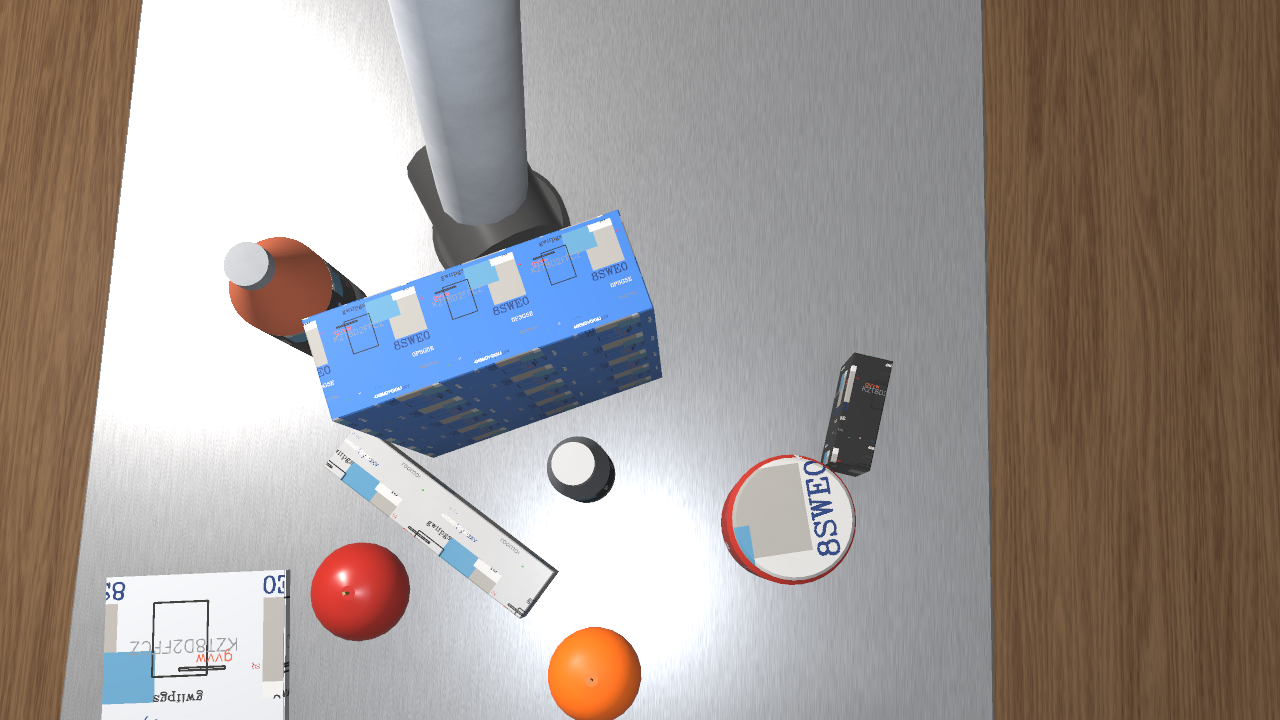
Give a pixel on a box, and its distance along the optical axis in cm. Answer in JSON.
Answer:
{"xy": [443, 521], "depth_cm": 85.8}

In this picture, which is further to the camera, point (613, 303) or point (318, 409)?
point (318, 409)

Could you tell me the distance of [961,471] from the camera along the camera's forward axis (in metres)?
0.885

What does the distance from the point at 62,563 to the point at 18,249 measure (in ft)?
1.612

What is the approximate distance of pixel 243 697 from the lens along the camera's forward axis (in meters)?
0.866

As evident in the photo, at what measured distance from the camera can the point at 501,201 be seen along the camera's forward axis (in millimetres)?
754

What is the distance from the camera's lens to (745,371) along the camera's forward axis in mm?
904

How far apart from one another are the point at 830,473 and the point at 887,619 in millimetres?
184

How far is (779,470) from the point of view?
750 mm

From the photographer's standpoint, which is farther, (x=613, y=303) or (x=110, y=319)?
(x=110, y=319)

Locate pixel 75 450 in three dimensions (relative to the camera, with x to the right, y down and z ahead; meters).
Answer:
(-0.846, 0.136, 1.691)

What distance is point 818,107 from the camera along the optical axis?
939mm

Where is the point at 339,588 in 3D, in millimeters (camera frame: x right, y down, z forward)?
(-219, 166, 821)

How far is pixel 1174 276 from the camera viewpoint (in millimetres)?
1672

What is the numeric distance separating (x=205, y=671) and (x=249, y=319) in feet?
0.945

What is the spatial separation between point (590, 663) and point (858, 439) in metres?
0.252

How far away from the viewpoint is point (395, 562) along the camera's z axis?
847 mm

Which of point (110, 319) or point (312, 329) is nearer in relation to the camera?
point (312, 329)
